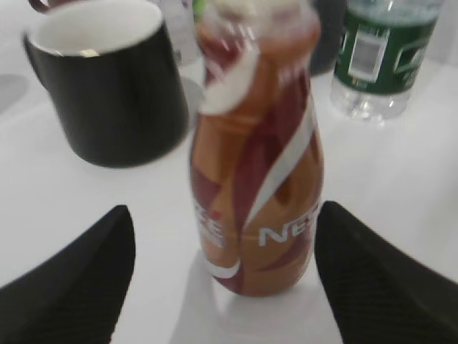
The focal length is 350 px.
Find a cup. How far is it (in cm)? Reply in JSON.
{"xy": [101, 55], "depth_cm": 18.7}
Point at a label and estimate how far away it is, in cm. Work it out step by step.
Pixel: (381, 56)
Opposite edges: (340, 44), (422, 61)
Apparent span = √((422 - 340)² + (61 - 44)²) = 84 px
Physical span ≈ 5.3 cm
Depth = focal length × physical span / apparent span = 350 × 5.3 / 84 = 22.1 cm
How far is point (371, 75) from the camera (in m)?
0.235
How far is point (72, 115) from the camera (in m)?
0.214
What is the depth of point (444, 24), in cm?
30.2
